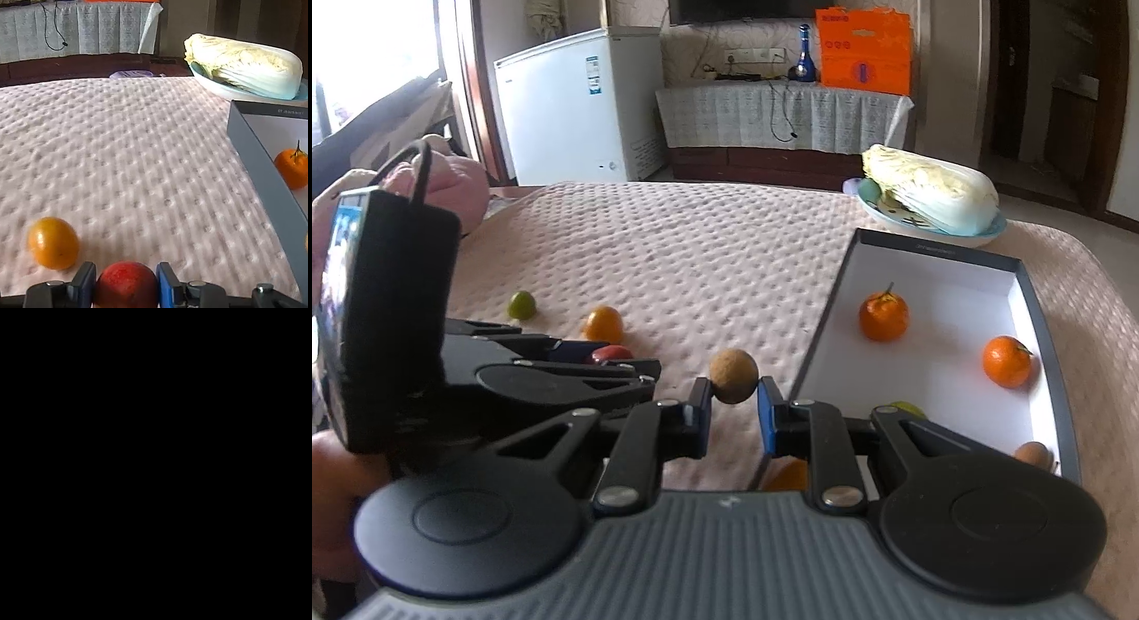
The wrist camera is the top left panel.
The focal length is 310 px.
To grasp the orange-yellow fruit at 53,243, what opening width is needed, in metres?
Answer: Maybe 0.035 metres.
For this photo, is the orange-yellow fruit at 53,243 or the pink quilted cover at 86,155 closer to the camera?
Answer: It looks like the orange-yellow fruit is nearer.
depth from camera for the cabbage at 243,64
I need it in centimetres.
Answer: 40.7 centimetres from the camera.
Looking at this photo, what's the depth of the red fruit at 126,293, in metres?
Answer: The depth is 0.131 metres.
